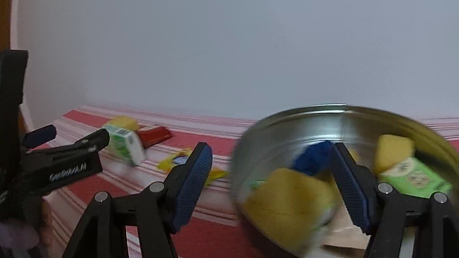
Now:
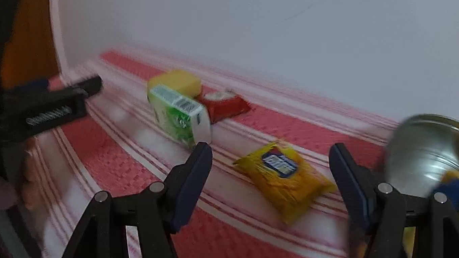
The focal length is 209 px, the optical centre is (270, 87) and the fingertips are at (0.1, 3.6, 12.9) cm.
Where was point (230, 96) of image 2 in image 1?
[156, 127]
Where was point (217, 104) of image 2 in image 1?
[146, 132]
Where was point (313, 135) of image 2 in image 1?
[218, 144]
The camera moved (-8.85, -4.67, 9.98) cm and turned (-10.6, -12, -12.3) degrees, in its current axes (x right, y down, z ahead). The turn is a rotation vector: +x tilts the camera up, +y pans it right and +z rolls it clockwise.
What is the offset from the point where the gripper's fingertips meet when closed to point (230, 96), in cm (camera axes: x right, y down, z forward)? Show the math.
In image 1: (156, 127)
Lens distortion: too large to triangulate
Estimated depth ≈ 30.2 cm
Right of the camera = (x - centre x) * depth / focal length = (230 - 270) * 30.2 / 209 = -5.8 cm
Down from the camera = (y - centre y) * depth / focal length = (96 - 87) * 30.2 / 209 = 1.3 cm
From the fingertips = (right, down, depth) - fingertips = (-5.8, 1.3, 30.2) - (0.1, 3.6, 12.9) = (-5.9, -2.3, 17.3) cm
Between the fingers? no
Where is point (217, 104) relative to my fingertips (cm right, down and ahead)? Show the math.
In image 1: (146, 132)
Lens distortion: too large to triangulate
Estimated depth ≈ 28.0 cm
Right of the camera ≈ -7.2 cm
Down from the camera ≈ 2.4 cm
From the fingertips = (right, down, depth) - fingertips = (-7.2, 2.4, 28.0) - (0.1, 3.6, 12.9) = (-7.3, -1.2, 15.1) cm
Between the fingers? no
